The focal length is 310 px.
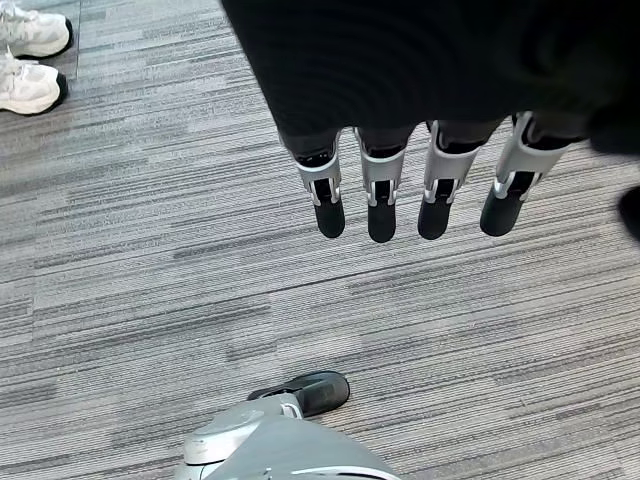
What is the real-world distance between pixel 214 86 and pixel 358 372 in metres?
0.732

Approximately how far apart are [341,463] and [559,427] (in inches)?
21.88

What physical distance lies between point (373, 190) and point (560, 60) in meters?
0.103

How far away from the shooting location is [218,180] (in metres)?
0.680

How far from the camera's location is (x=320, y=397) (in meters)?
0.523

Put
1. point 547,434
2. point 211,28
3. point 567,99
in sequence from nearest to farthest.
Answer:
1. point 567,99
2. point 547,434
3. point 211,28

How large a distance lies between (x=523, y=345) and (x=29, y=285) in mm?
955

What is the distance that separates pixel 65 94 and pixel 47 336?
0.586 m

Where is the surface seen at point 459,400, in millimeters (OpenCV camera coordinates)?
(231, 249, 550)

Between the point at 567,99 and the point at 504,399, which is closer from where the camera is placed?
the point at 567,99

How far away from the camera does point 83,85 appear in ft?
2.530

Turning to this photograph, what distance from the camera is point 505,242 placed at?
62.8 centimetres

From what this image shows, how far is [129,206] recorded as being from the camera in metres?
0.666

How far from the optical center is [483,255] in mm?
621

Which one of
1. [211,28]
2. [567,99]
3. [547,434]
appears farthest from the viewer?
[211,28]

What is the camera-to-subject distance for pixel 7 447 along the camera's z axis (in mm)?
530

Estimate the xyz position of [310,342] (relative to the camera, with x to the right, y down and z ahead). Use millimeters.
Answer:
(-31, 156, 580)

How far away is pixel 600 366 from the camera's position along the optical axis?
560 mm

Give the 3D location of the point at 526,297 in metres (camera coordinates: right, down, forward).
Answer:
(0.377, 0.074, 0.594)

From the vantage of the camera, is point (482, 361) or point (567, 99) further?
point (482, 361)

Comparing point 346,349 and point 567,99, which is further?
point 346,349

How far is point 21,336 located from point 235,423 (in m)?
0.550

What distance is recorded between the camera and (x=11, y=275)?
2.056 feet
